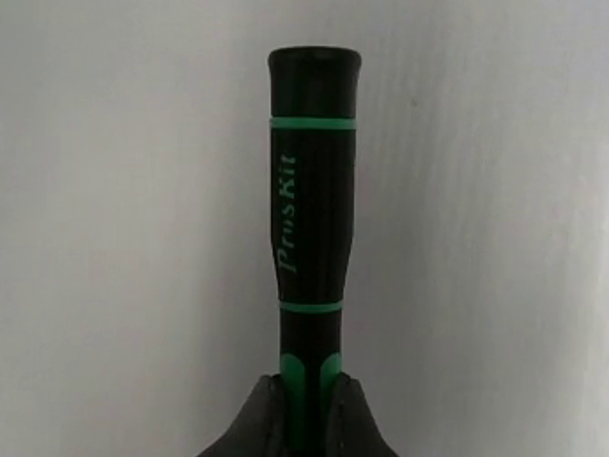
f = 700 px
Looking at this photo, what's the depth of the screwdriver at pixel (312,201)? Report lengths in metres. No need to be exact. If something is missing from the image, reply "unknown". Somewhere near 0.13 m.
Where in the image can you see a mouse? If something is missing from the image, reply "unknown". unknown
